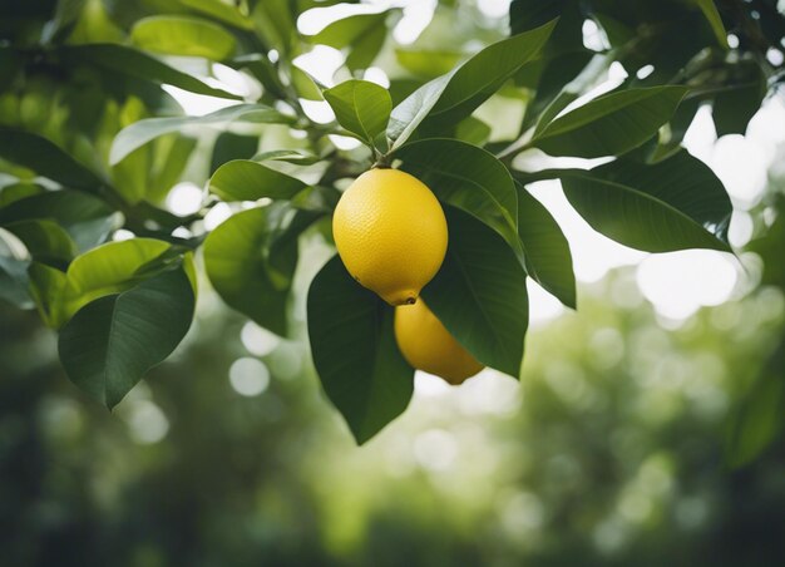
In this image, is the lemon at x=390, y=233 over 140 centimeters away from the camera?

No.

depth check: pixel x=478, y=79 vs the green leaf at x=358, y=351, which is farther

The green leaf at x=358, y=351.

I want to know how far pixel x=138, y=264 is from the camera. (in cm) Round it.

68 centimeters.

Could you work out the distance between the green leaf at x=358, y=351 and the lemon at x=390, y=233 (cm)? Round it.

14 centimeters.

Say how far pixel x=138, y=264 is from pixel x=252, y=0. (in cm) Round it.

24 centimeters.

